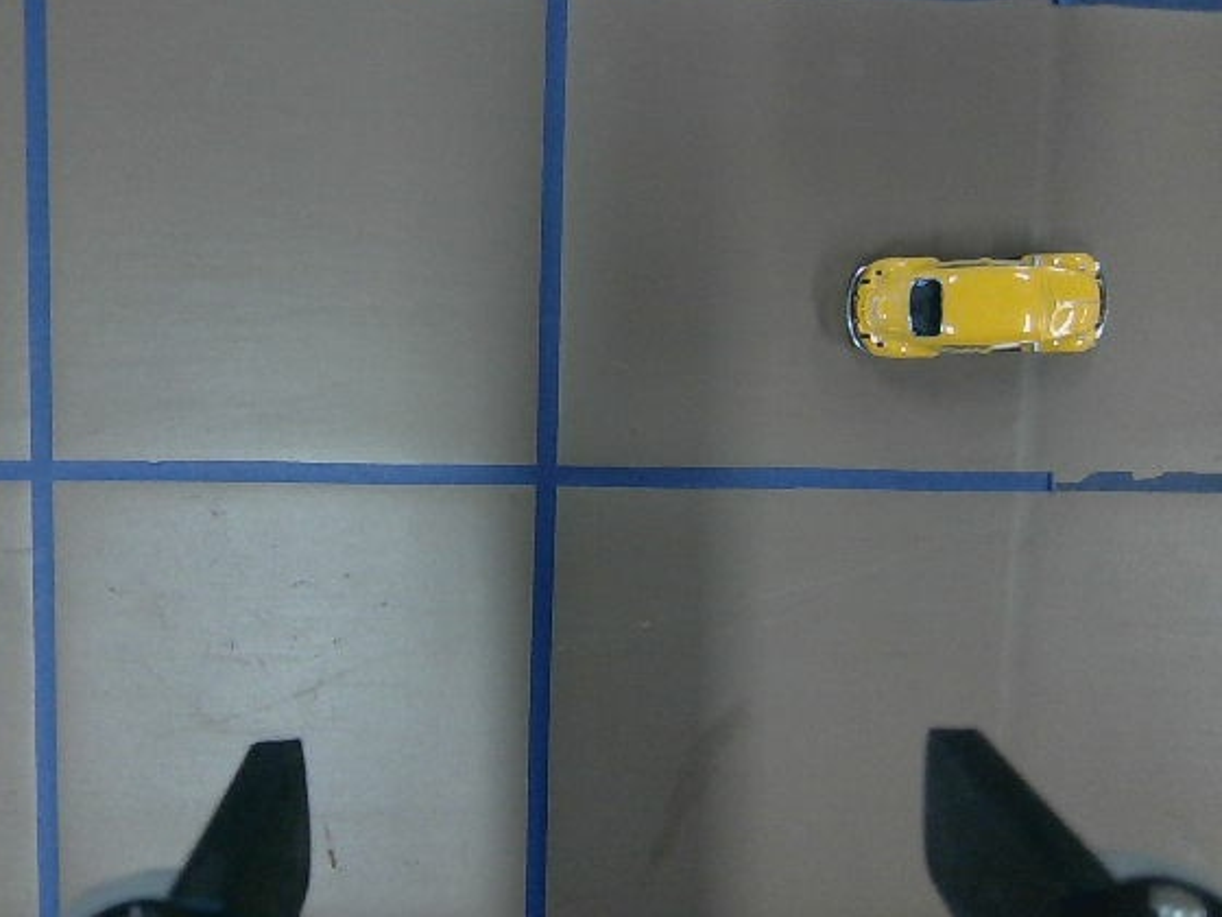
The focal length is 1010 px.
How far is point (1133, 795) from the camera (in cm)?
52.7
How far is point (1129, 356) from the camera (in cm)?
50.8
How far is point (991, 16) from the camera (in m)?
0.489
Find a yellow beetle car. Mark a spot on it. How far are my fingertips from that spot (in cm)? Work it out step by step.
Where the fingertips would meet: at (608, 760), depth ≈ 16.0 cm
Yellow beetle car: at (980, 306), depth ≈ 46.1 cm
Forward = object depth - fingertip depth = 46.1 - 16.0 = 30.1 cm
Right of the fingertips ≈ 19.3 cm
Down from the fingertips ≈ -9.9 cm
Total distance = √(forward² + right² + down²) = √(30.1² + 19.3² + (-9.9)²) = 37.1 cm
